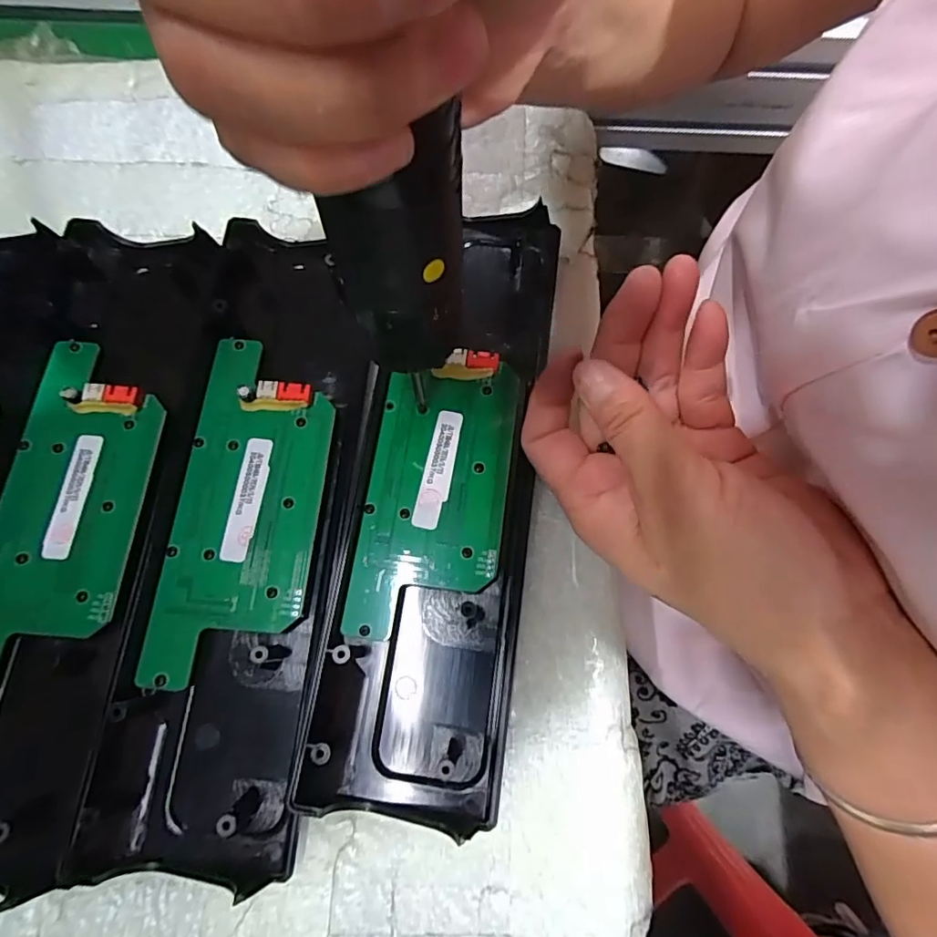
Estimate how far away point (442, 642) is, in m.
0.203
